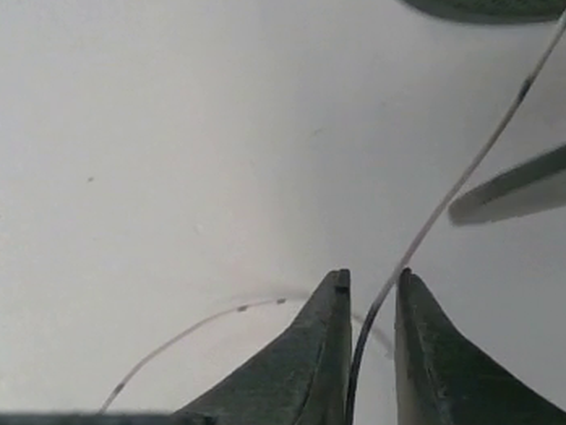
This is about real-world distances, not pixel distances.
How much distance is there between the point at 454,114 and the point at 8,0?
0.142 m

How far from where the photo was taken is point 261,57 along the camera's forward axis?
221 millimetres

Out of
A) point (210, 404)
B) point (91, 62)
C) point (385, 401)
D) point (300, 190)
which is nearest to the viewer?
point (210, 404)

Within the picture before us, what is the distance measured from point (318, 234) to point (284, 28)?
68 mm

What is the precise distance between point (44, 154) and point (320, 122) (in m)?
0.083

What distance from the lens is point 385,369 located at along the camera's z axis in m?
0.251

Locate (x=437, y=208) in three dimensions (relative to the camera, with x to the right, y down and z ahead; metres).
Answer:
(0.055, -0.001, 0.246)

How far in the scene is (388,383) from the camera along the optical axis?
9.96 inches

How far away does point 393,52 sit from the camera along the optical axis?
9.12 inches

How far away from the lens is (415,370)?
0.301 ft

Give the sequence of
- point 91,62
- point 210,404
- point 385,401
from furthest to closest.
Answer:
point 385,401, point 91,62, point 210,404

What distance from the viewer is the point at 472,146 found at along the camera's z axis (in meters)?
0.245

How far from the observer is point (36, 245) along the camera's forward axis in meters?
0.214

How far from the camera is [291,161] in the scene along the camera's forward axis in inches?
9.04

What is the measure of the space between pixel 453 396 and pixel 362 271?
0.162m

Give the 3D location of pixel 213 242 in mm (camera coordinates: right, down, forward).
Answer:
(-21, 9, 228)

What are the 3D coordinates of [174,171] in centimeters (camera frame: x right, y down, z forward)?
(-3.2, -1.3, 22.1)

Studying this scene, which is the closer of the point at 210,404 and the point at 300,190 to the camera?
the point at 210,404

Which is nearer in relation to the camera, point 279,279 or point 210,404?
point 210,404

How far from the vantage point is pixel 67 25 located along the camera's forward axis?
8.12 inches

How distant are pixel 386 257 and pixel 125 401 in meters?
0.097

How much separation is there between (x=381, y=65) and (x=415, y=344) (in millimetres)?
149
